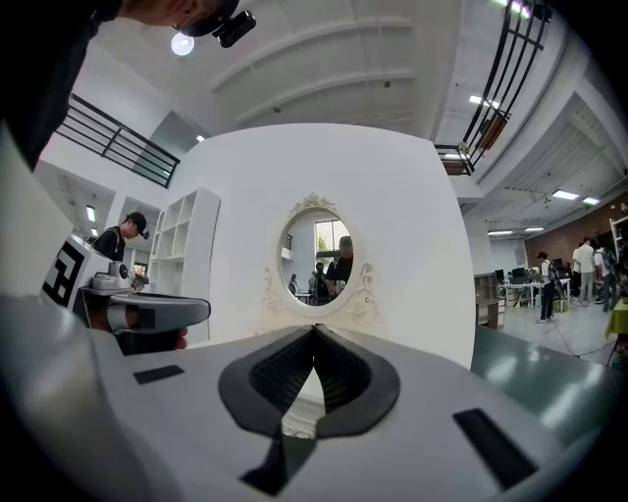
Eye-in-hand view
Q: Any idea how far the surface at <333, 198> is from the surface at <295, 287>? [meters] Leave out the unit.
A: 0.583
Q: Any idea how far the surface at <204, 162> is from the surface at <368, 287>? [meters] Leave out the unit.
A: 2.589
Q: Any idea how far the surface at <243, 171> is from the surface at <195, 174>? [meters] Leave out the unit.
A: 1.200
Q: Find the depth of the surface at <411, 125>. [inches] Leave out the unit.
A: 118.5
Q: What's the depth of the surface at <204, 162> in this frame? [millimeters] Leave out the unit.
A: 1692
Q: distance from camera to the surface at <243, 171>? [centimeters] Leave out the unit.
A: 125.6
